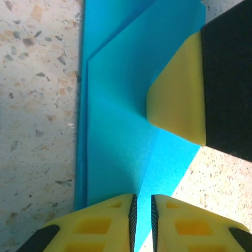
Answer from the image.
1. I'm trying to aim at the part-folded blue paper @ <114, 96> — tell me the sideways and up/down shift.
Left 0.6 inches, up 1.6 inches.
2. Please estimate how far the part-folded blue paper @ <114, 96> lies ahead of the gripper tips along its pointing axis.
~1.0 inches.
